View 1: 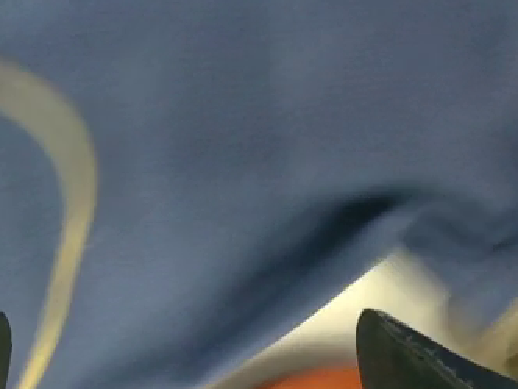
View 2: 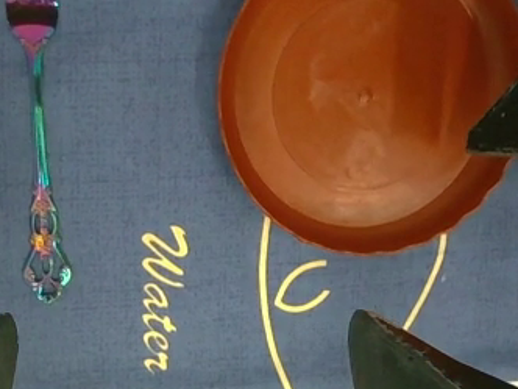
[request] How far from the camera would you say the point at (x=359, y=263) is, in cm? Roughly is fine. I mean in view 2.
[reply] 37 cm
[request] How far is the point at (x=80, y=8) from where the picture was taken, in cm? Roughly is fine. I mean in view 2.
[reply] 31 cm
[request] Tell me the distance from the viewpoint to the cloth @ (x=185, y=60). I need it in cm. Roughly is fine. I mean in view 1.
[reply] 22 cm
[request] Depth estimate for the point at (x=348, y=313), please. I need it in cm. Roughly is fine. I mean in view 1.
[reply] 28 cm
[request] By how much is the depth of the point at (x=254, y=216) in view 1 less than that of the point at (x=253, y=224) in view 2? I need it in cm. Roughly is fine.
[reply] 10 cm
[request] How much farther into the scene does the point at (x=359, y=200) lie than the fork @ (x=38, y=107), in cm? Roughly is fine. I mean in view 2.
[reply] 5 cm
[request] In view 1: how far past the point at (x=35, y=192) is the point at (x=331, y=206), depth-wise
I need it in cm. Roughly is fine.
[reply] 5 cm
